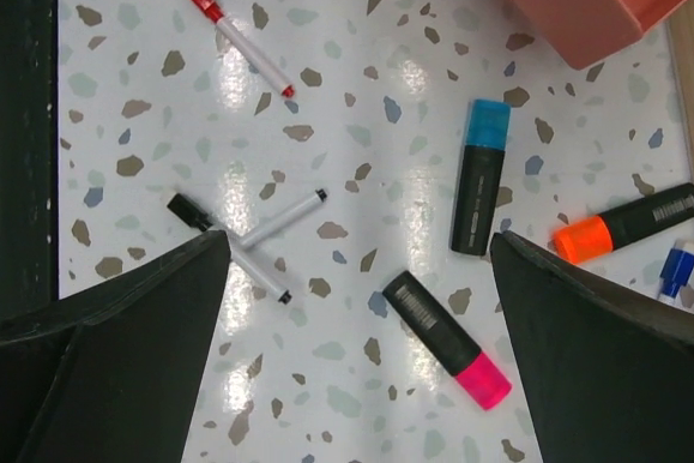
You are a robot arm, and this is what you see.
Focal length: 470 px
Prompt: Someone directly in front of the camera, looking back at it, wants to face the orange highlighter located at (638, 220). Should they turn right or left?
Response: left

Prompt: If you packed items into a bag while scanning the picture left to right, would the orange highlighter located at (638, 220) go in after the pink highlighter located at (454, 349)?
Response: yes

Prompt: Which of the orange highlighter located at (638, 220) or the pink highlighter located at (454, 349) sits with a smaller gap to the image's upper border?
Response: the orange highlighter

